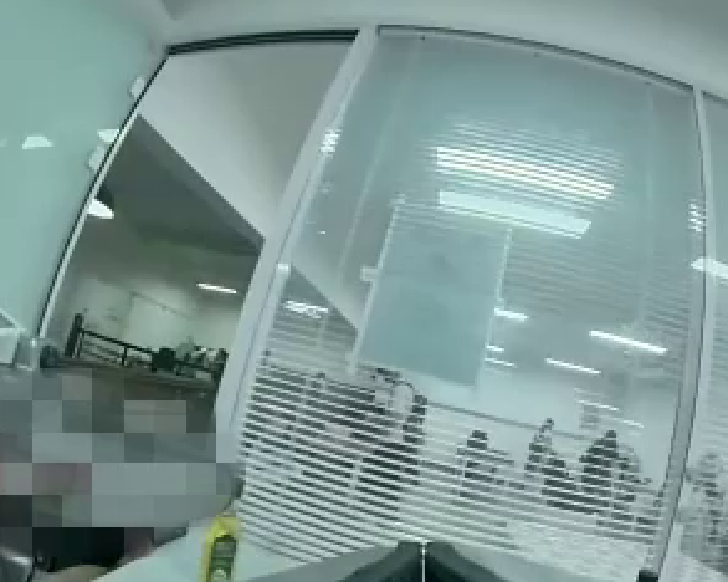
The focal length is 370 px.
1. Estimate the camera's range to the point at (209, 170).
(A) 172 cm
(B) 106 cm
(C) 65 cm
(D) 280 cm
A
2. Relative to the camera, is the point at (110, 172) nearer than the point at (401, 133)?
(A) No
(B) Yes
A
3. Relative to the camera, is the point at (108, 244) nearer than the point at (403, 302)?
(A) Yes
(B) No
B
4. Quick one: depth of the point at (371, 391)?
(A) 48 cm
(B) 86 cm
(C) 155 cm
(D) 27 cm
B
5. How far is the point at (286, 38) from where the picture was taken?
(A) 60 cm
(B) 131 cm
B
